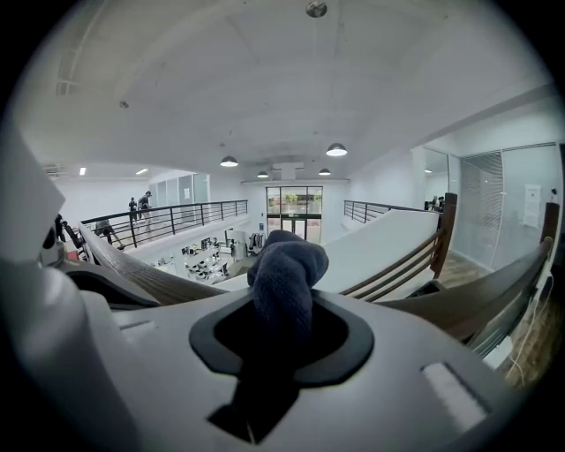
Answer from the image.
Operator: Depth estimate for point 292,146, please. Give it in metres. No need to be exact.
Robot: 4.70 metres.
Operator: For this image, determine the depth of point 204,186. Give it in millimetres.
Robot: 5051 millimetres.
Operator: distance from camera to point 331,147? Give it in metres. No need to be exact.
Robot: 2.81 metres.
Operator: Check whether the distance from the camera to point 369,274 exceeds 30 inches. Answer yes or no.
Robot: Yes.
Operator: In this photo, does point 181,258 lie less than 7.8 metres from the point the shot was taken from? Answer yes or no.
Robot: Yes.
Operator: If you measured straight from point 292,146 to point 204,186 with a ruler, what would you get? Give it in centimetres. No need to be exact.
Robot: 397 centimetres.
